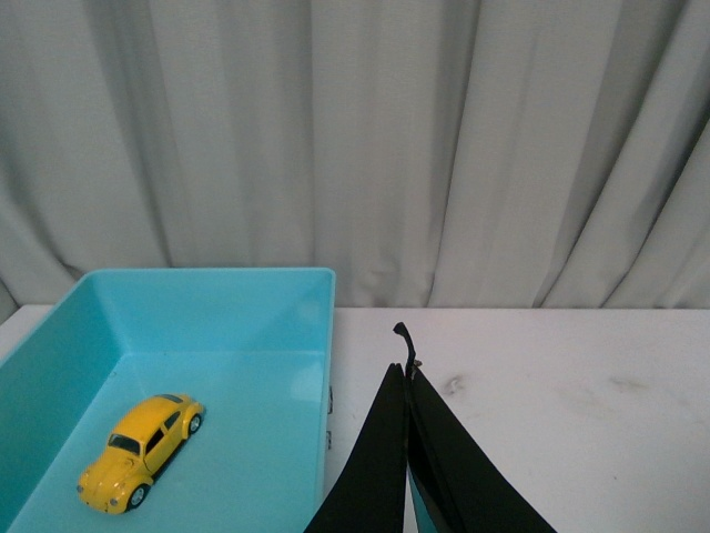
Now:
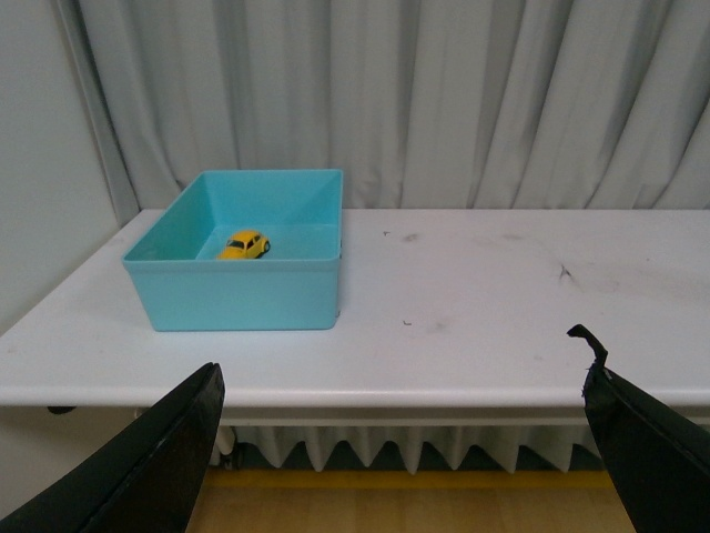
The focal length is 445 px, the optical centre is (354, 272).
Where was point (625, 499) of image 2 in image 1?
on the gripper
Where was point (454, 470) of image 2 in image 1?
hidden
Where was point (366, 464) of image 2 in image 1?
hidden
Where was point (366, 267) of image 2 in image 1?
hidden
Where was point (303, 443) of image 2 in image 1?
hidden
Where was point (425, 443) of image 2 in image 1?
hidden
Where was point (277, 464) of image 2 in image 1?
hidden
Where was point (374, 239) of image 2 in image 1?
hidden
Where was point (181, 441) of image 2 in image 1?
on the gripper
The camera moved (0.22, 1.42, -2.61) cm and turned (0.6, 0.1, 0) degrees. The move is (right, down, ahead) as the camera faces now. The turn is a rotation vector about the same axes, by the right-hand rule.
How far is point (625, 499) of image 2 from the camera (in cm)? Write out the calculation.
Same point in image 1: it moves with the camera, so can't triangulate
Depth ~ 8.8 cm
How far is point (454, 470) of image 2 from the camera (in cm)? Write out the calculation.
Same point in image 1: hidden, so can't triangulate
Depth ~ 95.6 cm
